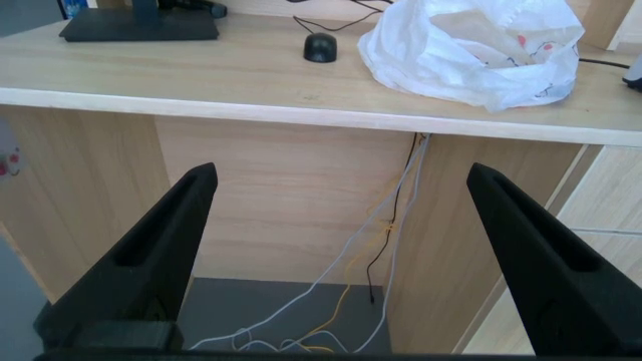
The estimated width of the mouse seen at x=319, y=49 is 4.9 cm.
